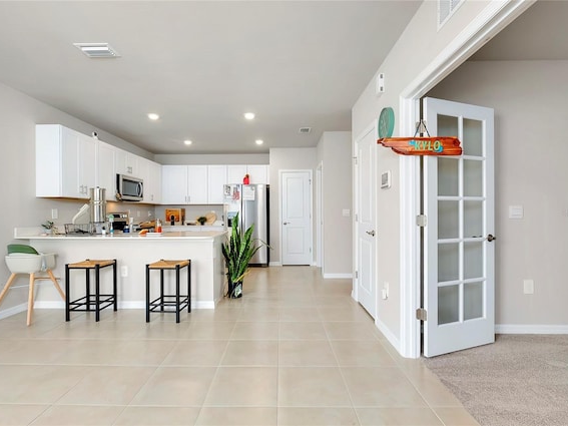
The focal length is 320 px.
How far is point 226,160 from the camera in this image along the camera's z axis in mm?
7205

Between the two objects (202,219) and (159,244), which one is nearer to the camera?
(159,244)

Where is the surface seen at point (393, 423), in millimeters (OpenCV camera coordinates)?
(562, 1087, 1671)

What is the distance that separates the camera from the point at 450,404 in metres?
1.84

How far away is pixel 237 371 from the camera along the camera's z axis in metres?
2.21

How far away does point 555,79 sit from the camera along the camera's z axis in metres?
2.97

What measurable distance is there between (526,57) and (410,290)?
236 centimetres

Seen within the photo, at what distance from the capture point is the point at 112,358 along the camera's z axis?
7.84ft

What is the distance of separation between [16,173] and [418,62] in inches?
163

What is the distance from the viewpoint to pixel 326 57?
2836mm

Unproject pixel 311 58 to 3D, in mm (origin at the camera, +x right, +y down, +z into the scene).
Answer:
(236, -1365, 2842)

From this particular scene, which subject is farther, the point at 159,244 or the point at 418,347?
the point at 159,244

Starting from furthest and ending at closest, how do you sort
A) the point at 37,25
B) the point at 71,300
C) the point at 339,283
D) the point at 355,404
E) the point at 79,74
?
the point at 339,283
the point at 71,300
the point at 79,74
the point at 37,25
the point at 355,404

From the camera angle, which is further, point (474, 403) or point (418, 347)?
point (418, 347)

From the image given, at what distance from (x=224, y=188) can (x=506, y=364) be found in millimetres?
5452

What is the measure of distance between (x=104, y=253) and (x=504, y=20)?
13.4 feet

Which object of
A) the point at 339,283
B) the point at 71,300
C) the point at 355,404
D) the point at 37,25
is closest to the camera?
the point at 355,404

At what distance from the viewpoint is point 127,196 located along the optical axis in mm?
5273

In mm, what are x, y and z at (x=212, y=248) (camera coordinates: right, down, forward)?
(-846, 415, 3773)

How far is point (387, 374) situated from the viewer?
2.18 metres

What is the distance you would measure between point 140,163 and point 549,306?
6069 millimetres

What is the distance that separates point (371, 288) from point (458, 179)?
143cm

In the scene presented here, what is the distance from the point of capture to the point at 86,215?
4.51 meters
